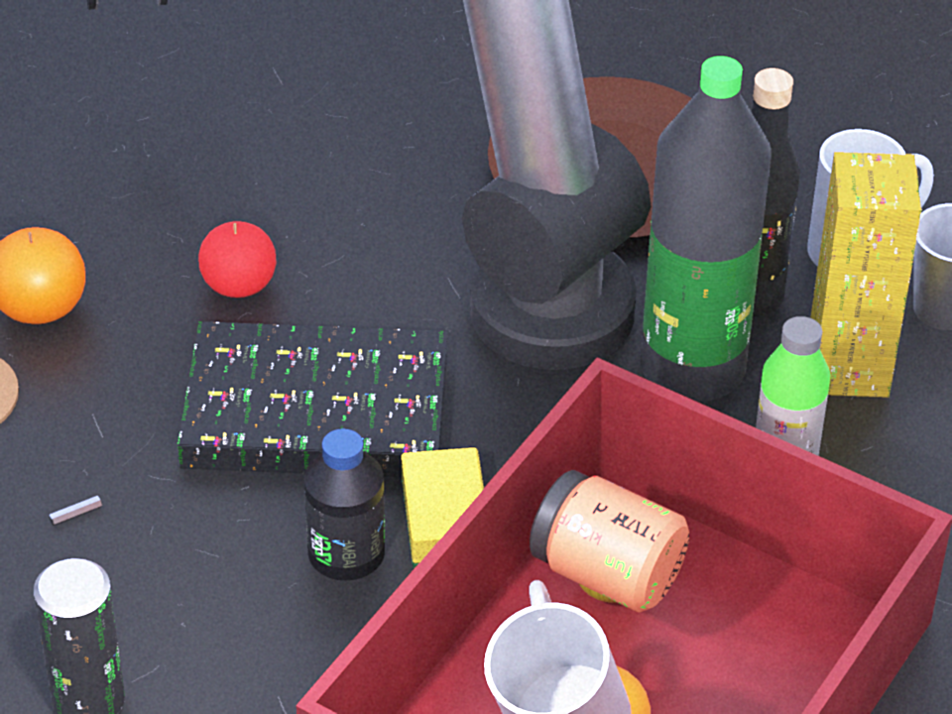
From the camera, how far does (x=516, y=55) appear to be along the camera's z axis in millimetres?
2006

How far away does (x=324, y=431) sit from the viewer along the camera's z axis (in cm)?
207.8

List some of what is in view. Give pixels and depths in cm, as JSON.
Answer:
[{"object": "bottle", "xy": [705, 240], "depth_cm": 202.1}]

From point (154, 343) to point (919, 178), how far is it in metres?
0.703

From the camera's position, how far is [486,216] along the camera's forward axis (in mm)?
2103

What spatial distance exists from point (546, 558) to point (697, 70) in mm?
701

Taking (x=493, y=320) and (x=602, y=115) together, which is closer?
(x=493, y=320)

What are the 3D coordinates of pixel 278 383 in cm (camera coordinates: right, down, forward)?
(-16.0, 2.1, 211.6)

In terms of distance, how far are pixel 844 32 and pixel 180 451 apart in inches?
32.36

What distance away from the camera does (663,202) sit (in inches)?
79.58

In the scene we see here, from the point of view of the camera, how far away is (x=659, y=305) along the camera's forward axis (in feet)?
6.864

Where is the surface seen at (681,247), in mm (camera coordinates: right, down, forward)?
(160, -85, 2034)

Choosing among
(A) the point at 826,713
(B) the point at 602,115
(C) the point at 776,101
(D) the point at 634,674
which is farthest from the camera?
(B) the point at 602,115

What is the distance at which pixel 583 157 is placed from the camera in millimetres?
2075

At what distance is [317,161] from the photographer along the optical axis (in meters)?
2.356

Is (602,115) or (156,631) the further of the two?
(602,115)

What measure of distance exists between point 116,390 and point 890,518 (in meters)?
0.647

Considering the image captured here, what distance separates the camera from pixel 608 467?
206.8 centimetres
